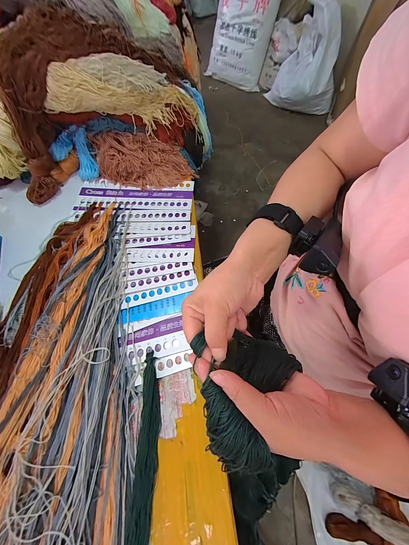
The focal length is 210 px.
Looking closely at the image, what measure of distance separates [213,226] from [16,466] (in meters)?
0.996

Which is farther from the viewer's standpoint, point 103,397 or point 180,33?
point 180,33

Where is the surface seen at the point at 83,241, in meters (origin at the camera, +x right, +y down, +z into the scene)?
(-0.214, -0.054, 0.378)

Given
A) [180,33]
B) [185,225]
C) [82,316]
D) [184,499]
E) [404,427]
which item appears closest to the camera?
[404,427]

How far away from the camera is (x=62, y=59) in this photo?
1.119ft

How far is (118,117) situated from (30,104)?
0.135 meters

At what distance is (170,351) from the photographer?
1.050 feet

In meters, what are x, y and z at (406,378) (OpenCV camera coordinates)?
(0.161, 0.084, 0.170)

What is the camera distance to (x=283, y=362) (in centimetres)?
20.1

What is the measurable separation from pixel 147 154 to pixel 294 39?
61.41 inches

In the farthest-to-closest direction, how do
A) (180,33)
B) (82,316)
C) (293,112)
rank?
(293,112) → (180,33) → (82,316)

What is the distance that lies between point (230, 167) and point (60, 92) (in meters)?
0.985

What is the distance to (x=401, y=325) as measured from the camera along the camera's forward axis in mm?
179

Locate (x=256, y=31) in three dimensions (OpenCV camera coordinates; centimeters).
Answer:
(29.0, -133.4, 117.8)

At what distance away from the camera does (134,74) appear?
0.356 metres

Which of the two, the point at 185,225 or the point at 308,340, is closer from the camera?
the point at 308,340

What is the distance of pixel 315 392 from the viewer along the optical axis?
17.7 centimetres

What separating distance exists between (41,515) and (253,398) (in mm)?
286

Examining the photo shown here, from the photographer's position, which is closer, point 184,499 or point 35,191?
point 184,499

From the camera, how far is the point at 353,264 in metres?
0.215

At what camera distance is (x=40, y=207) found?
17.21 inches

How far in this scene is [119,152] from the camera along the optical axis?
424 mm

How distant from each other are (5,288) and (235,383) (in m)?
0.414
